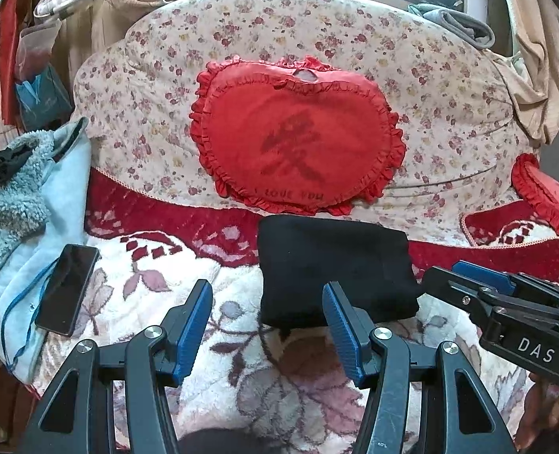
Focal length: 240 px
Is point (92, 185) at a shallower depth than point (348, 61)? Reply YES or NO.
YES.
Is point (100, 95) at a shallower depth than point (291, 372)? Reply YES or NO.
NO.
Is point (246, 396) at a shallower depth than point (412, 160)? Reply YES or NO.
YES.
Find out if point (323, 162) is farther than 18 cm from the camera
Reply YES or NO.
YES.
